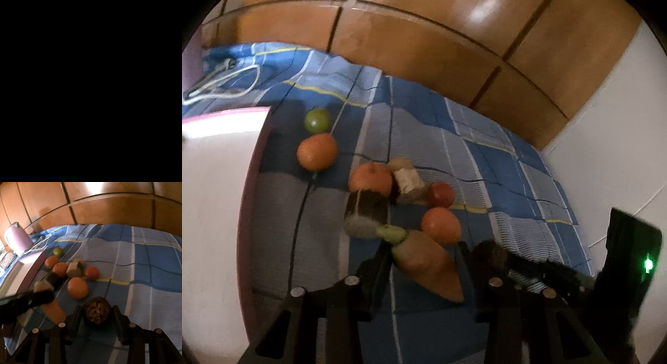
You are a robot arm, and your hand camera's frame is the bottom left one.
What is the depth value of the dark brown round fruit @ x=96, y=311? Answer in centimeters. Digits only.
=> 10.3
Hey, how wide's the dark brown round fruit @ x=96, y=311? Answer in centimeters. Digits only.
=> 3.3
